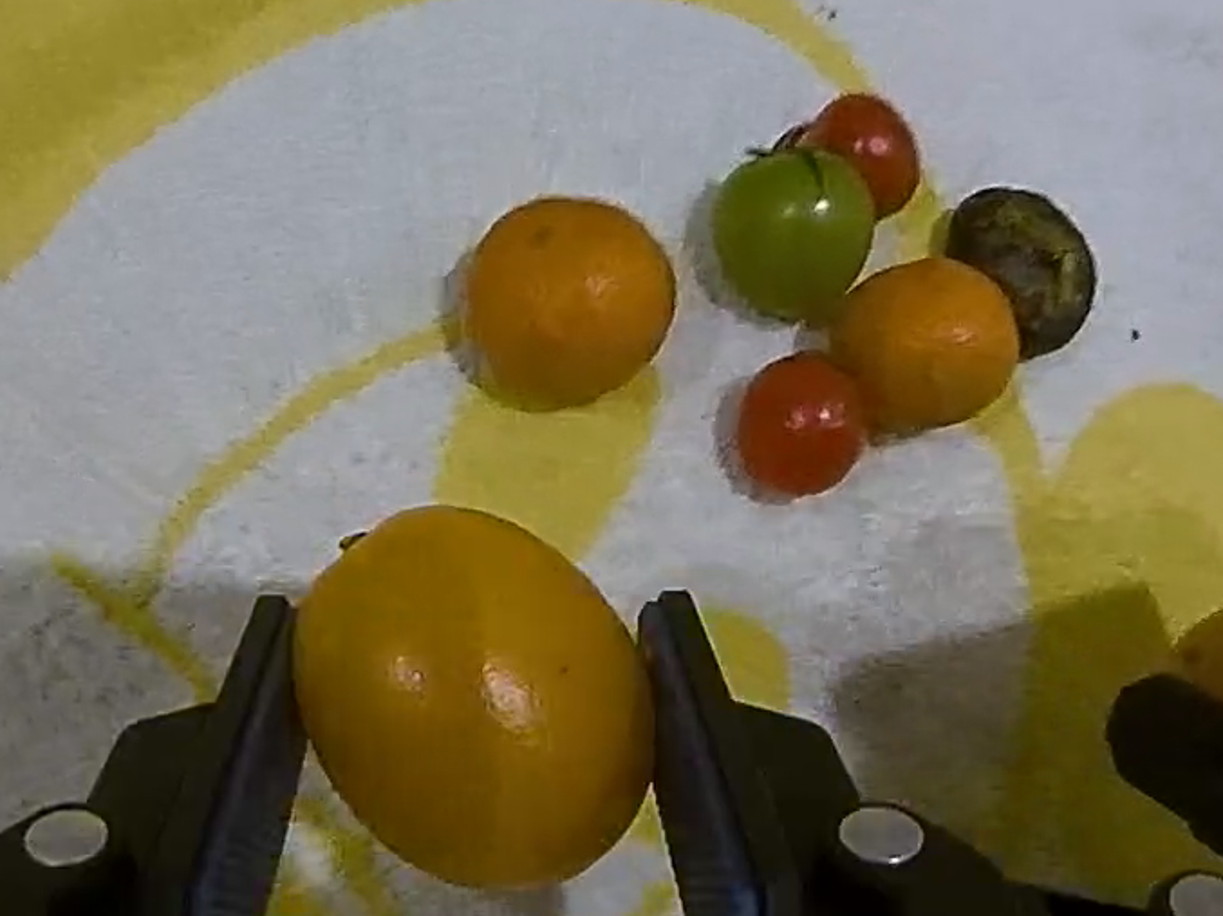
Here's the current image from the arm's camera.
Width of the green tomato greater than 77mm? no
How far are the orange @ (468, 685) and the green tomato @ (790, 214) from each other, in millimetres? Tell me briefly. Best guess: 144mm.
Of the orange @ (468, 685) and the green tomato, which one is farther from the camera? Answer in a sentence. The green tomato is the more distant one.
